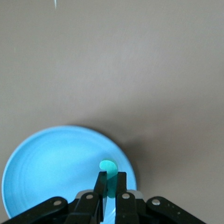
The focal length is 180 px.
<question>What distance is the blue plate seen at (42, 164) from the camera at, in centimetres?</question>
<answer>I'd say 28.2 cm.</answer>
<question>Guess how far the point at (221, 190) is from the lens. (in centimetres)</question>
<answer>The camera is 28.2 cm from the point at (221, 190).</answer>
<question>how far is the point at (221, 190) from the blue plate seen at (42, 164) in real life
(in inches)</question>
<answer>Estimated: 11.3 in.</answer>
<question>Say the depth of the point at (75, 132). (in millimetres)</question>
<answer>Approximately 266 mm.</answer>
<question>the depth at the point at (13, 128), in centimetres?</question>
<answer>28.4 cm.</answer>
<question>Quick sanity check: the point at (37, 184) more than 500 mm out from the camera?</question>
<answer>no</answer>
